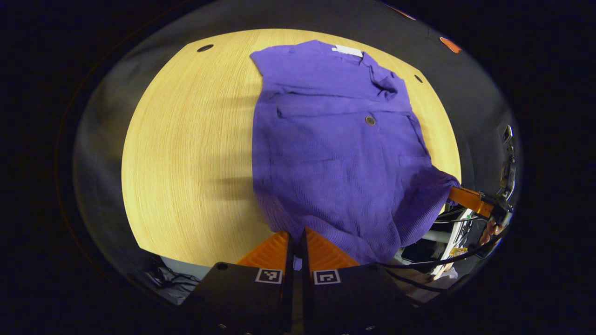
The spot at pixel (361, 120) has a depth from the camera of 23 centimeters.
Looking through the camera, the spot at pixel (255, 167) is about 19 centimeters away.
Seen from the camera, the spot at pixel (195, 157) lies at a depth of 19 centimeters.
